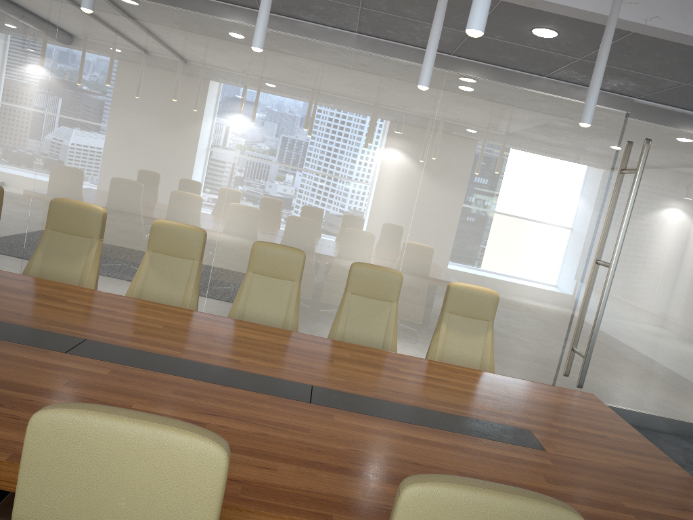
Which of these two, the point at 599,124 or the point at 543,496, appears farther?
the point at 599,124

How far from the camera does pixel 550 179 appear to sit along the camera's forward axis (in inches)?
253

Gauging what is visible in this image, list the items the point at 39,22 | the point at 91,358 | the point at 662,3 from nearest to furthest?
the point at 91,358 → the point at 662,3 → the point at 39,22

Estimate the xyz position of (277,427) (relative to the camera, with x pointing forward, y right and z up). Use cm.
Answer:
(261, -30, -73)

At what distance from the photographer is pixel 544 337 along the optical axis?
21.9 ft

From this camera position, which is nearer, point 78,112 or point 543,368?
point 78,112

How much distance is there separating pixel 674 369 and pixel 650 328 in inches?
22.3

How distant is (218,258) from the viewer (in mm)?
6487

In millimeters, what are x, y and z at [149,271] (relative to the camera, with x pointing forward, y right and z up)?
(4664, -1533, -87)

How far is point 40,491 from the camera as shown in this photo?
4.19 feet

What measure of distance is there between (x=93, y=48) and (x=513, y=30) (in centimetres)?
419

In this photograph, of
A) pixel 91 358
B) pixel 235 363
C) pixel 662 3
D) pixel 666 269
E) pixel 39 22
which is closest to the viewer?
pixel 91 358

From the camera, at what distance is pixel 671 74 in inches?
205

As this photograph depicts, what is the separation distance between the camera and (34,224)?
6.40m

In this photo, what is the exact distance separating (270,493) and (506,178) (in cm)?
507

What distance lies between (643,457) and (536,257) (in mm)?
3505

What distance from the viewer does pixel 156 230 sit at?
4.66 metres

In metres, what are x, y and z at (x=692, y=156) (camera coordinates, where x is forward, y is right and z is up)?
(6.47, 3.73, 1.12)

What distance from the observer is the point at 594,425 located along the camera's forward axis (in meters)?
3.61

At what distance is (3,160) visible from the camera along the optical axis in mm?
6309

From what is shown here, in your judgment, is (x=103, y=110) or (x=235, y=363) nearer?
(x=235, y=363)

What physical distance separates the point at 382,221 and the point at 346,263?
0.60 meters

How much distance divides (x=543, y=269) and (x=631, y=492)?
4.02 m
